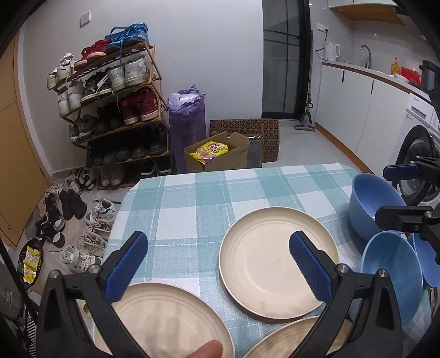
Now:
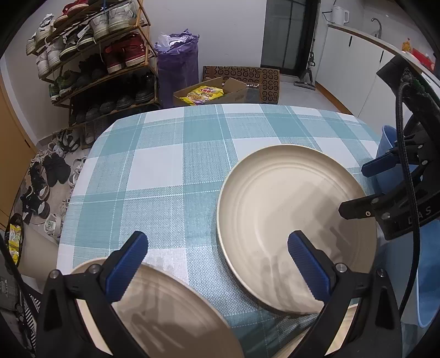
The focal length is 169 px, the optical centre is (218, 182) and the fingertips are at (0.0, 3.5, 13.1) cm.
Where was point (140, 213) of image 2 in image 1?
[167, 256]
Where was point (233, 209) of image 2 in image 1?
[230, 253]
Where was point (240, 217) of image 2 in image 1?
[234, 259]
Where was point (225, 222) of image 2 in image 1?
[224, 261]
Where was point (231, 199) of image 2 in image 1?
[229, 246]
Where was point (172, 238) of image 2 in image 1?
[190, 272]
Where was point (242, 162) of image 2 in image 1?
[238, 221]
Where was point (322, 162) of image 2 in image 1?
[300, 217]
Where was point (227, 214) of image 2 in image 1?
[226, 256]
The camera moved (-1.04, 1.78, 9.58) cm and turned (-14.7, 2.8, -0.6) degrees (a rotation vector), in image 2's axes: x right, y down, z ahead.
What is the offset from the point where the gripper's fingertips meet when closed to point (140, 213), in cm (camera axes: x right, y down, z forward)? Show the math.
Match in image 1: (167, 256)
Lens distortion: large, but it has little effect on this depth
With the camera's turn undone = (167, 256) rotated by (14.7, -2.8, 0.6) degrees = (161, 209)
Shift in x = 161 - 140 = 21 px
Pixels from centre = 161 - 218 = -57 px
Depth = (focal length × move right - pixels from centre × move ahead) / shift = (169 × (-1.04) - (-57) × 9.58) / 21 = (-175.76 - (-546.06)) / 21 = 370.3 / 21 = 17.6 cm
Right of the camera ≈ -8.9 cm
Down from the camera ≈ 3.5 cm
Offset = (right, down, depth) - fingertips = (-8.9, 3.5, 17.6) - (0.0, 3.5, 13.1) = (-8.9, 0.0, 4.5) cm
Between the fingers? no
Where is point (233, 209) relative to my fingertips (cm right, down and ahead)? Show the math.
Match in image 1: (230, 253)
Lens distortion: small
With the camera's turn undone = (230, 253) rotated by (14.7, -2.8, 0.6) degrees = (221, 206)
Shift in x = 221 - 233 = -12 px
Pixels from centre = 221 - 218 = 3 px
Depth = (focal length × move right - pixels from centre × move ahead) / shift = (169 × (-1.04) - 3 × 9.58) / (-12) = (-175.76 - 28.74) / (-12) = -204.5 / (-12) = 17.0 cm
Right of the camera = (x - centre x) × depth / focal length = (233 - 218) × 17.0 / 169 = 1.5 cm
Down from the camera = (y - centre y) × depth / focal length = (209 - 182) × 17.0 / 169 = 2.7 cm
Offset = (right, down, depth) - fingertips = (1.5, 2.7, 17.0) - (0.0, 3.5, 13.1) = (1.5, -0.8, 3.9) cm
Between the fingers? no
